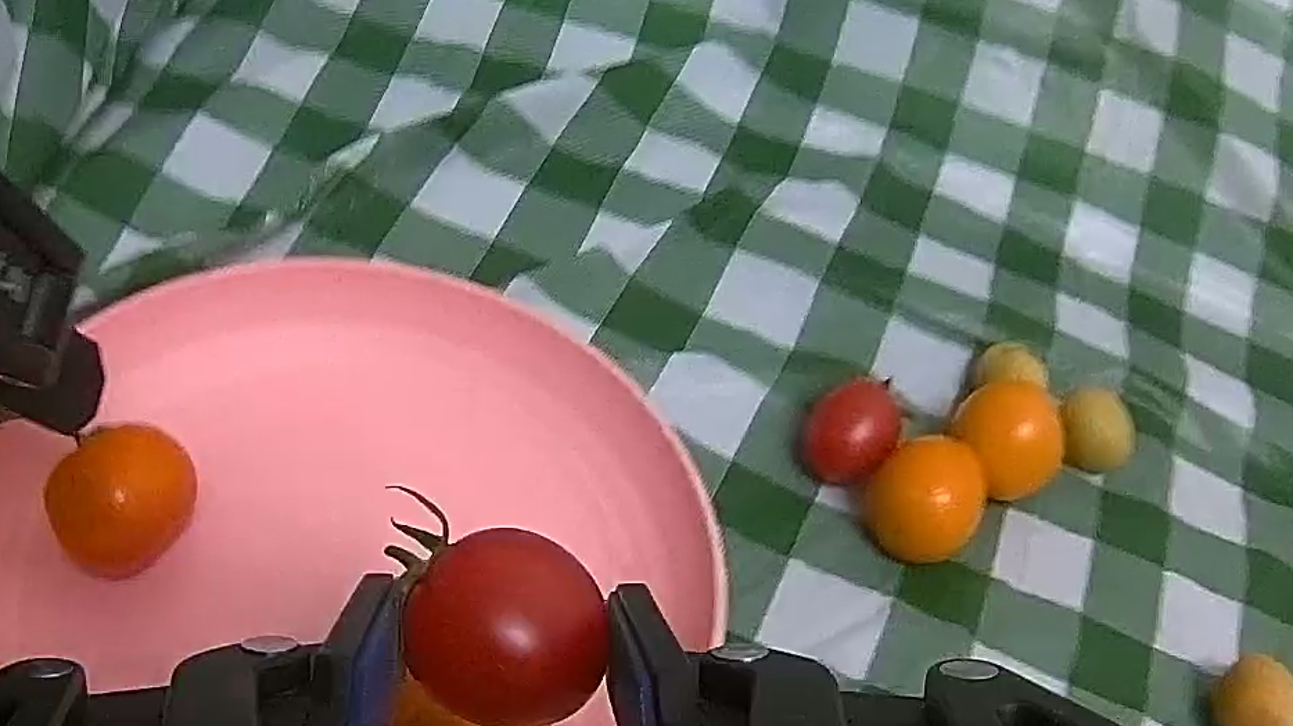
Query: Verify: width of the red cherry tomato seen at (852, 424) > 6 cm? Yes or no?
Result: no
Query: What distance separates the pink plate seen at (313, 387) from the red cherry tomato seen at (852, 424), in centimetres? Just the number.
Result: 16.1
